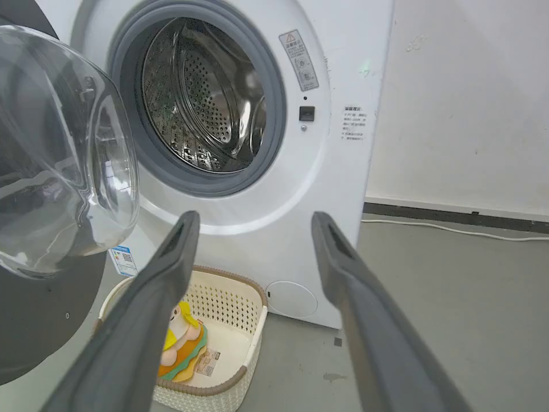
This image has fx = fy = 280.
Prompt: Are the camera and the spot at pixel (175, 203) separated by more than 30 inches?
Response: Nope

Prompt: Estimate the distance from the camera to the spot at pixel (511, 79).
Response: 29.7 inches

Prompt: Estimate how far from the lens the spot at pixel (178, 371) is.
Response: 20.1 inches

Prompt: Say the depth of the spot at pixel (224, 74).
Response: 30.7 inches

Prompt: Estimate the camera's range to the spot at pixel (486, 100).
Response: 31.2 inches

Prompt: distance from camera to the spot at pixel (271, 252)?
Response: 21.7 inches

